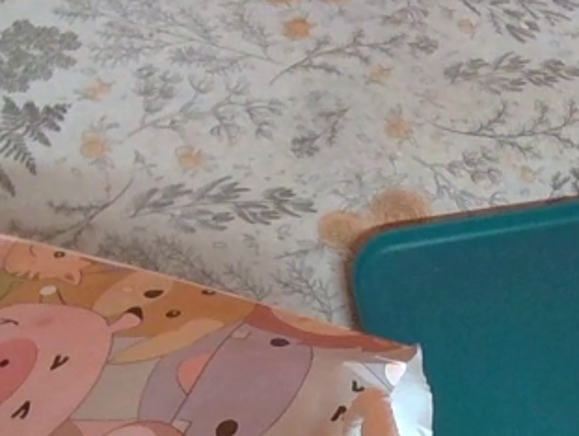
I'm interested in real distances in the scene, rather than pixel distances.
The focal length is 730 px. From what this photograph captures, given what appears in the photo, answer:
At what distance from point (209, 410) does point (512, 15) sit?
445 mm

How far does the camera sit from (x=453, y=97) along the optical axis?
50.6 cm

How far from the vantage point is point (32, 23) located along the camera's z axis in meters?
0.512

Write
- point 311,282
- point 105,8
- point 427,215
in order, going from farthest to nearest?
point 105,8 → point 427,215 → point 311,282

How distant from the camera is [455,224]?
44.0 cm

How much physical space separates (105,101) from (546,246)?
29.4 cm

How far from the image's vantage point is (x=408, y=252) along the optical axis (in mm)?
437

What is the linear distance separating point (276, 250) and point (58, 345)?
0.662 ft

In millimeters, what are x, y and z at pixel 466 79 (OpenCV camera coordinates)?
(127, -99, 516)

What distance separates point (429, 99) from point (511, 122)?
5.9 centimetres

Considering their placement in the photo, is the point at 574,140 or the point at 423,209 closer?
the point at 423,209

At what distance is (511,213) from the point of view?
0.446 m

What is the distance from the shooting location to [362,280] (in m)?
0.425

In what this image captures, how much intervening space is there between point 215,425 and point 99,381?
4.5cm

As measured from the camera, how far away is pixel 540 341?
1.346 feet

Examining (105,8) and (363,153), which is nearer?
(363,153)

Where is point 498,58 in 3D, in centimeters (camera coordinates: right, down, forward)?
(15.4, -11.7, 52.9)

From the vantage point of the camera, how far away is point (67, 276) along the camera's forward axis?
28.2cm

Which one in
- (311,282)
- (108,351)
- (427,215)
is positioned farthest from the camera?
(427,215)

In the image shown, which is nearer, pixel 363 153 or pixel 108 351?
pixel 108 351

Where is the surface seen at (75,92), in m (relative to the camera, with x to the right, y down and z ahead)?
(-0.133, -0.078, 0.486)

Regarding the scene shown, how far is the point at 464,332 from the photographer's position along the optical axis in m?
0.411

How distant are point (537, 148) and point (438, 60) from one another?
3.79 inches
